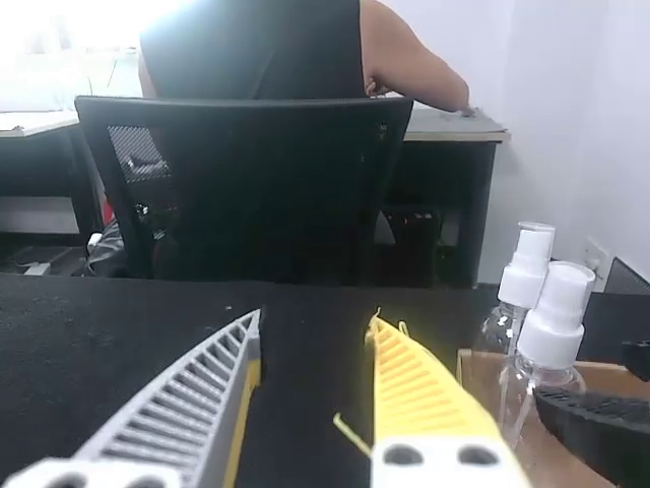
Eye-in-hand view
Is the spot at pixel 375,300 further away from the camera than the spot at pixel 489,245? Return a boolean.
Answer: false
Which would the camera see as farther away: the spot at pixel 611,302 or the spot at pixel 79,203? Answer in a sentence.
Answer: In this photo, of the spot at pixel 611,302 and the spot at pixel 79,203, the more distant one is the spot at pixel 79,203.
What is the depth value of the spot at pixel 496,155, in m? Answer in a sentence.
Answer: The spot at pixel 496,155 lies at roughly 1.64 m from the camera.
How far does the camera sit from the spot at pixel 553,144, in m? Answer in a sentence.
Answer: The distance from the camera to the spot at pixel 553,144 is 1.54 m.
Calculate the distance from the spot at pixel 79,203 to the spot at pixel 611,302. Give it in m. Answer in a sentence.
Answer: A string stretched from the spot at pixel 79,203 to the spot at pixel 611,302 would measure 1.66 m.
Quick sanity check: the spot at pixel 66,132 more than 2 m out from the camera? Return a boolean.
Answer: false
